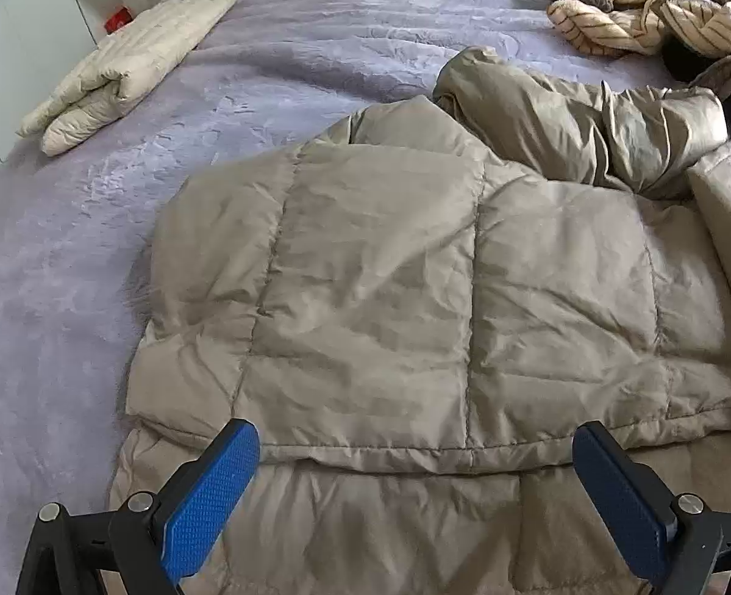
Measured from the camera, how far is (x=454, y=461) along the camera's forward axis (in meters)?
0.14

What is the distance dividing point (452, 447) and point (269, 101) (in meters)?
0.32

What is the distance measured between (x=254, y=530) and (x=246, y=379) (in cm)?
6.6

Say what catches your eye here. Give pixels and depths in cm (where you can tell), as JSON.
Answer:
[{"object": "lavender bedspread", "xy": [45, 276]}, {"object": "folded cream quilted garment", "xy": [129, 61]}, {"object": "striped fleece garment", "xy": [697, 19]}, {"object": "sleeve", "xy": [581, 122], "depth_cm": 19.9}]

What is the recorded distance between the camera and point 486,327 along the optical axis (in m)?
0.17

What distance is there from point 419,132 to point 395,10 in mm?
370

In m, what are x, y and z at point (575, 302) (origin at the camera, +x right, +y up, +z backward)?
(0.105, -0.002, -0.170)

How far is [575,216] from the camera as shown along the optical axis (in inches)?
7.44

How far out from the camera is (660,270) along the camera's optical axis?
0.559 ft

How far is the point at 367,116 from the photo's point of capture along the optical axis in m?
0.23

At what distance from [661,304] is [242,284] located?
0.22 metres

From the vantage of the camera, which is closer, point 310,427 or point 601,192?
point 310,427

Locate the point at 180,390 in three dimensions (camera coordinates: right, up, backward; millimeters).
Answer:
(-86, -41, -155)

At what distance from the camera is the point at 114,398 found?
0.651 ft

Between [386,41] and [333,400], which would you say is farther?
[386,41]

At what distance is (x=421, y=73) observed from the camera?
1.021ft

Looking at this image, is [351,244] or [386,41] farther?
[386,41]

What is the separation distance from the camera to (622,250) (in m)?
0.18
